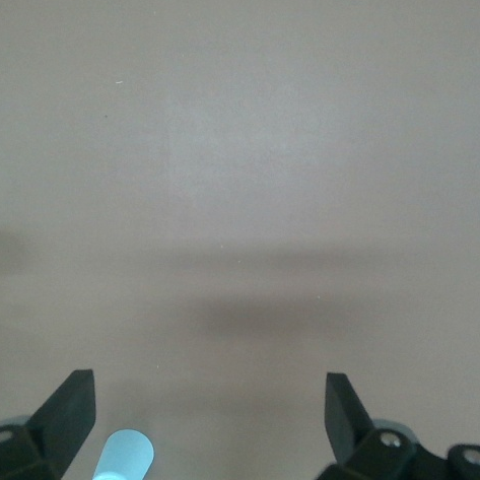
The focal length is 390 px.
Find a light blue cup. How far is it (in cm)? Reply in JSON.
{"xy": [128, 452], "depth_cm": 55.3}
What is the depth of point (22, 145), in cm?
54.0
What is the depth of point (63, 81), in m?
0.528
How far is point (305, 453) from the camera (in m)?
0.587
